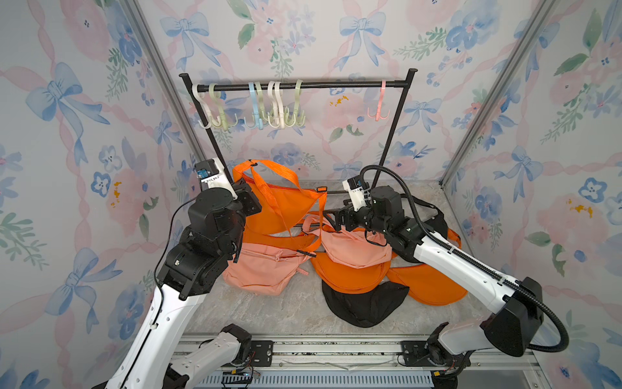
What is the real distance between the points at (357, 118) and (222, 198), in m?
0.79
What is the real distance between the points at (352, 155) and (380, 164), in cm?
26.1
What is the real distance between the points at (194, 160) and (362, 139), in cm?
77.0
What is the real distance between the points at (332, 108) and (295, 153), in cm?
28.2
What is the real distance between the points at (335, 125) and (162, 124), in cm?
66.5
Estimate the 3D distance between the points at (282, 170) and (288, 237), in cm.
49.4
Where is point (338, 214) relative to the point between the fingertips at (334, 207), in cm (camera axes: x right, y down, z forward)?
0.3, 2.0, -10.5
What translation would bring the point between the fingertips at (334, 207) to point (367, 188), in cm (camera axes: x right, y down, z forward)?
7.8, -5.1, -11.8
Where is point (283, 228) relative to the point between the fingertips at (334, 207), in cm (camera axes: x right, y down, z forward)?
-15.0, 6.2, -6.0
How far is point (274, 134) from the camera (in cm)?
106.5
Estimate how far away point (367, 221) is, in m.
0.64
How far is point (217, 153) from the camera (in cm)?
85.1
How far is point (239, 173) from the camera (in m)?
0.56
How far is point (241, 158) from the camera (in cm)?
116.6
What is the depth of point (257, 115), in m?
0.73
